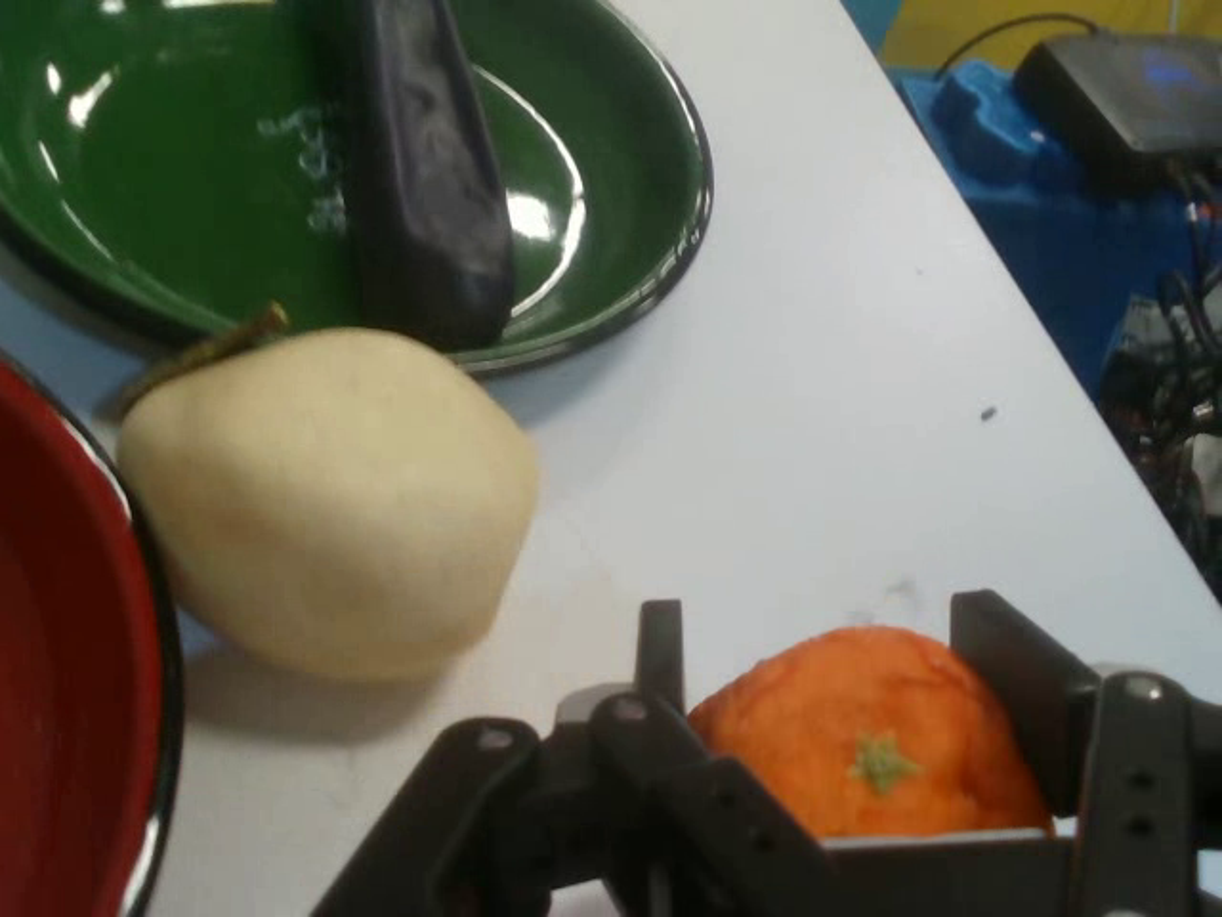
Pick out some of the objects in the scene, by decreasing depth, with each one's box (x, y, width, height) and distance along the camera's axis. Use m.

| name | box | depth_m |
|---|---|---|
| blue plastic container | [894, 61, 297, 336] | 0.981 |
| black electronic box | [1014, 31, 208, 158] | 0.913 |
| green plate | [0, 0, 712, 373] | 0.349 |
| dark purple eggplant | [344, 0, 170, 350] | 0.312 |
| pale yellow pear | [118, 329, 420, 351] | 0.233 |
| red bowl | [0, 353, 183, 564] | 0.233 |

